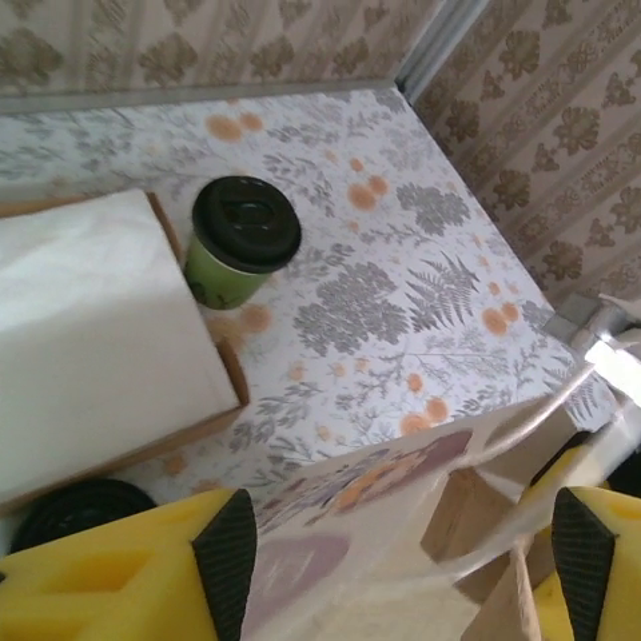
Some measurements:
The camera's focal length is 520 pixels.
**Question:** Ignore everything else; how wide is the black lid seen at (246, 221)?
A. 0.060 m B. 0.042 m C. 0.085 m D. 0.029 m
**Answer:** C

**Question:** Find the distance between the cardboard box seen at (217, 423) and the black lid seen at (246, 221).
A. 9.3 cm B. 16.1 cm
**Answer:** B

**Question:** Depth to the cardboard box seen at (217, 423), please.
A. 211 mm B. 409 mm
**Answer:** B

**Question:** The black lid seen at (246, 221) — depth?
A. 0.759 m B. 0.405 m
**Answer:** B

